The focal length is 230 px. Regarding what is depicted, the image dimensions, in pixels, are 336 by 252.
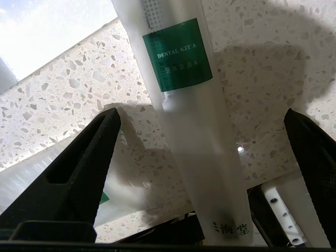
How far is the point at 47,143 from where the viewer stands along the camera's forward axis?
0.480 ft

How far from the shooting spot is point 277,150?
13.3 cm

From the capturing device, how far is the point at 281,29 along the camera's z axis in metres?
0.107

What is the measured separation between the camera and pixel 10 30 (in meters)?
0.118

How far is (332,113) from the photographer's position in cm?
12.1

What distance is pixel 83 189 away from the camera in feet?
0.289

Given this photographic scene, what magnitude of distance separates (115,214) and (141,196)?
2.6cm

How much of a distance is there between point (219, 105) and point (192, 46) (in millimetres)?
34

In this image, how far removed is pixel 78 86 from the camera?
0.429ft

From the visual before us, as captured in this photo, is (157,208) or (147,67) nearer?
(147,67)

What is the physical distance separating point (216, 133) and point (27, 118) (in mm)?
112

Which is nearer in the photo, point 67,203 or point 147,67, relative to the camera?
point 67,203

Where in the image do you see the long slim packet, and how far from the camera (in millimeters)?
(187, 115), 120 millimeters

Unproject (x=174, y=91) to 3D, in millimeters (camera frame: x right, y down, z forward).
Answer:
(4, -17, 115)

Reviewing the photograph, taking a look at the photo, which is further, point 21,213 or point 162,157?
point 162,157

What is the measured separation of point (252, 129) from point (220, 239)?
0.278ft

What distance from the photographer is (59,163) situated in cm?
9.0

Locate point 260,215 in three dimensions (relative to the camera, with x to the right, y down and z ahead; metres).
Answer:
(0.143, 0.137, 0.333)
